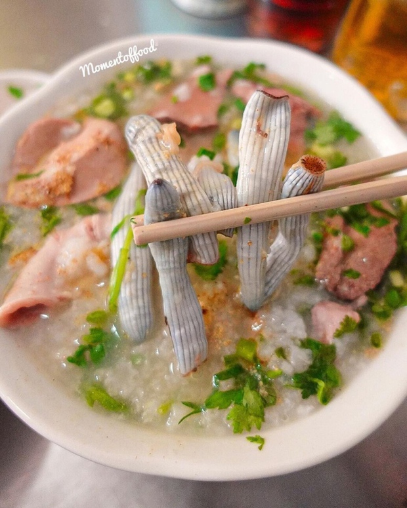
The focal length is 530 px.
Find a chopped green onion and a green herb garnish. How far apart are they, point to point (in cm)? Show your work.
Chopped green onion: pixel (104, 399), depth: about 20.6 cm
Green herb garnish: pixel (241, 390), depth: about 20.6 cm
Offset in the image plane: about 5.4 cm
Depth offset = 20.6 - 20.6 = 0.0 cm
Total distance = sqrt(offset in the image plane^2 + depth offset^2) = sqrt(5.4^2 + 0.0^2) = 5.4 cm
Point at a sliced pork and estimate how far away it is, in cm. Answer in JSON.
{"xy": [69, 164], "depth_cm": 24.7}
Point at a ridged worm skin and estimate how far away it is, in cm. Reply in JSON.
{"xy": [260, 185], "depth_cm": 17.7}
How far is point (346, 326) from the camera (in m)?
0.21
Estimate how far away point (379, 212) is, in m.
0.24
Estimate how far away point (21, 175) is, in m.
0.25
